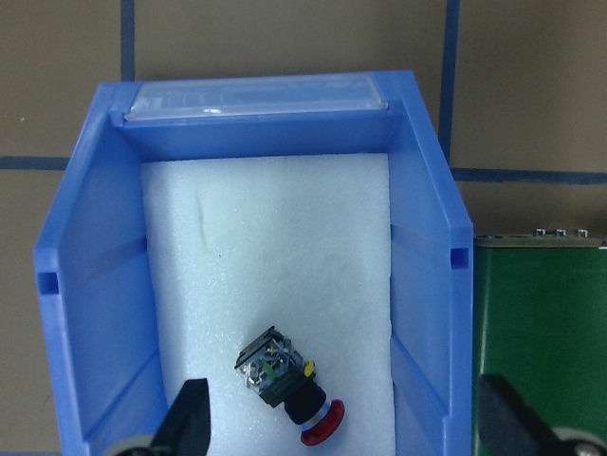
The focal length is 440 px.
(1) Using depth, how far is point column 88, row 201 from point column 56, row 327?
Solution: 6.6 cm
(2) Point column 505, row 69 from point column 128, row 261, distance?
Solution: 30.5 cm
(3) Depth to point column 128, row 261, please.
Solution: 27.9 cm
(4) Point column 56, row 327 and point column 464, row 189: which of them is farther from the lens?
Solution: point column 464, row 189
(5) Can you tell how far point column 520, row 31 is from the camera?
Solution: 33.2 cm
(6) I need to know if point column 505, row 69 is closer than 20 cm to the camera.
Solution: no
